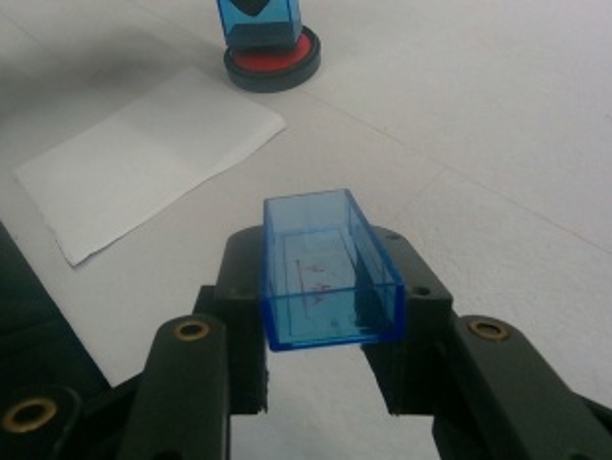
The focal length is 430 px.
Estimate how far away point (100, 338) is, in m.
0.207
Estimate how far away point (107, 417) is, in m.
0.063
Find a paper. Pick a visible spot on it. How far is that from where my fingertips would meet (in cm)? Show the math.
Where the fingertips would meet: at (308, 262), depth ≈ 11.2 cm
Paper: at (103, 181), depth ≈ 27.0 cm
Ahead = object depth − fingertip depth = 27.0 − 11.2 = 15.8 cm
Right of the fingertips ≈ -11.6 cm
Down from the fingertips ≈ -4.1 cm
Straight-line distance = √(ahead² + right² + down²) = √(15.8² + (-11.6)² + (-4.1)²) = 20.0 cm
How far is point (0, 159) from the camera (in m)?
0.297
